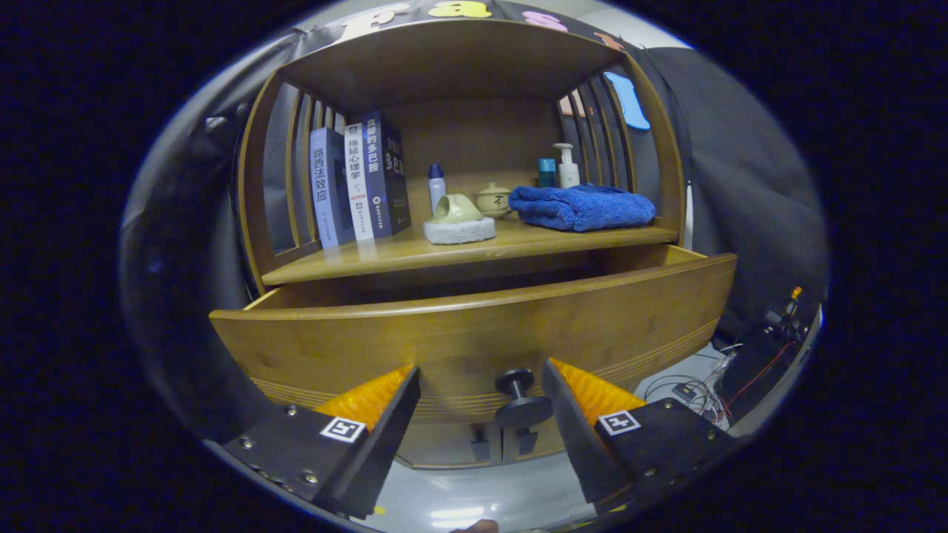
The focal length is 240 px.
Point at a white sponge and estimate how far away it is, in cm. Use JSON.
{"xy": [475, 230], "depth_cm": 25.8}
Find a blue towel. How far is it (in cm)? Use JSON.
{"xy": [583, 208], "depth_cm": 24.3}
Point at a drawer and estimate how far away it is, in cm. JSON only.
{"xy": [613, 309], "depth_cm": 14.9}
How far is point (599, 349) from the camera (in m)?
0.158
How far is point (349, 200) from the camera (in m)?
0.379
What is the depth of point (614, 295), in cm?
14.6
